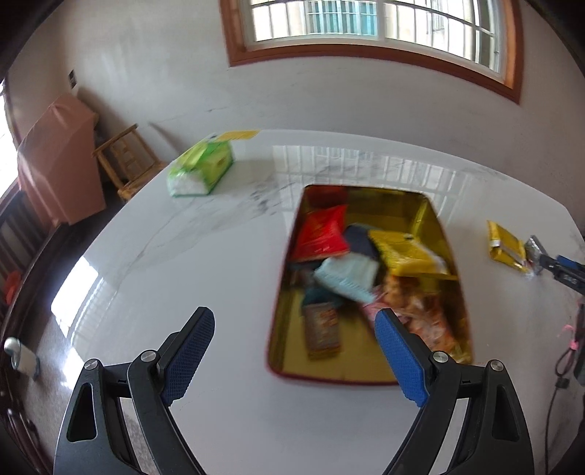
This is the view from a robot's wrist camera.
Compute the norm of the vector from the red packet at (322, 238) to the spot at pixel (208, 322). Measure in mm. 161 millimetres.
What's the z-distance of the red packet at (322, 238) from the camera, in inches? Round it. 9 inches.
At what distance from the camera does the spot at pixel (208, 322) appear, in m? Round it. 0.10 metres.
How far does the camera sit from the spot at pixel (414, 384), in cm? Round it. 6 centimetres.
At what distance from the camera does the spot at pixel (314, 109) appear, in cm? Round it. 96 centimetres.
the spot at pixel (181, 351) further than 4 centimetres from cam Yep.
